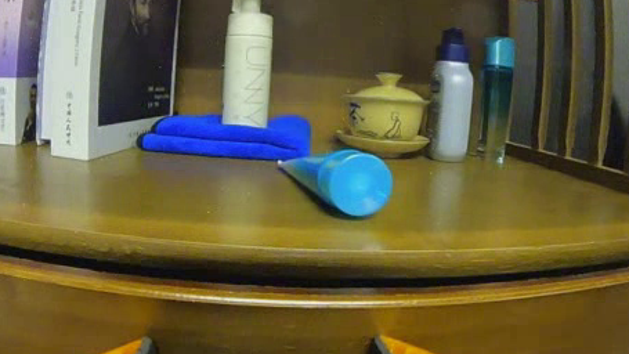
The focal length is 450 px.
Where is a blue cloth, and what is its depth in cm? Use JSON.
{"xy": [187, 134], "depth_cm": 35.9}
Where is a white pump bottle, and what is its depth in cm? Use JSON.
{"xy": [248, 24], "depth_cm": 38.5}
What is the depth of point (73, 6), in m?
0.284
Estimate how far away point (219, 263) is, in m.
0.162
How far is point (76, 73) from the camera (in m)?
0.292
